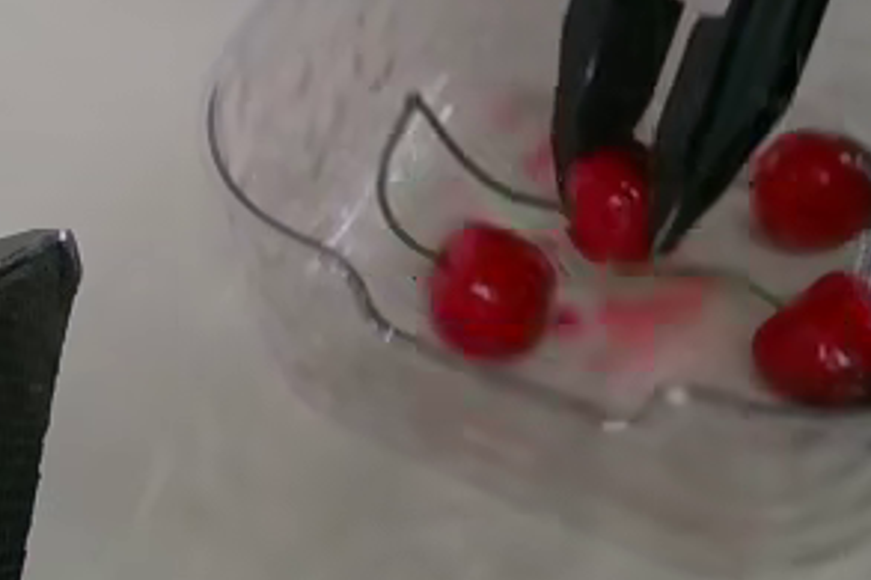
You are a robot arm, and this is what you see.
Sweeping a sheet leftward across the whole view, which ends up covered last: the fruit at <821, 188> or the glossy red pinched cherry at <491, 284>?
the glossy red pinched cherry
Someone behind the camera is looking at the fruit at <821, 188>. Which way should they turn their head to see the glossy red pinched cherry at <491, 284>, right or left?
left
